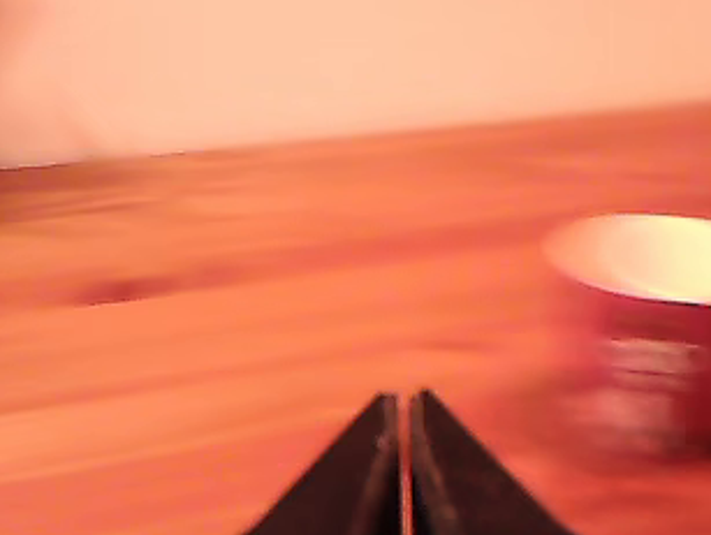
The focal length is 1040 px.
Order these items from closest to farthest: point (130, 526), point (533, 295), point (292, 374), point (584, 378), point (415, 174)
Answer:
point (130, 526), point (584, 378), point (292, 374), point (533, 295), point (415, 174)

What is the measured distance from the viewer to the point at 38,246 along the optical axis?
610 millimetres

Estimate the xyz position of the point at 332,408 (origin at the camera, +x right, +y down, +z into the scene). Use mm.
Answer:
(-10, 62, 463)

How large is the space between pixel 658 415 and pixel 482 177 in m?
0.30

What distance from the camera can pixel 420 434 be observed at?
11.6 cm

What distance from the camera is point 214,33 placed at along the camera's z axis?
734 millimetres

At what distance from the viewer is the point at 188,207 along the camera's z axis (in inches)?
25.99

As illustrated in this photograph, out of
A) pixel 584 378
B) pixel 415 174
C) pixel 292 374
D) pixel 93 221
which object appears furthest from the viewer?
pixel 415 174

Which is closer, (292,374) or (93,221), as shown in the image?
(292,374)

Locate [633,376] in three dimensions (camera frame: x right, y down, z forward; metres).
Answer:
(0.113, 0.044, 0.428)

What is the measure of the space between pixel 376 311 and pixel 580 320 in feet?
0.43

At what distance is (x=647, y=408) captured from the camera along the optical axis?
1.416ft

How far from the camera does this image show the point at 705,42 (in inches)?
33.56

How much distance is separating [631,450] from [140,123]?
44.7cm

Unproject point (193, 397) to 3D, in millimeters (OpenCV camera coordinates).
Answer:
(-72, 58, 471)

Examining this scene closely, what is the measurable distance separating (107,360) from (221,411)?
72mm

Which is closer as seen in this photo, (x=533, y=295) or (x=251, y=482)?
(x=251, y=482)

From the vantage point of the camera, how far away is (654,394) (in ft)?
1.40

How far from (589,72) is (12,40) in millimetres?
442

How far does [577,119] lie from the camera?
0.81m

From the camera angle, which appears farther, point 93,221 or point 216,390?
point 93,221

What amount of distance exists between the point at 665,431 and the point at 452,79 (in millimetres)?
430

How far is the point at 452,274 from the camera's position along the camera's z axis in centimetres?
57.4
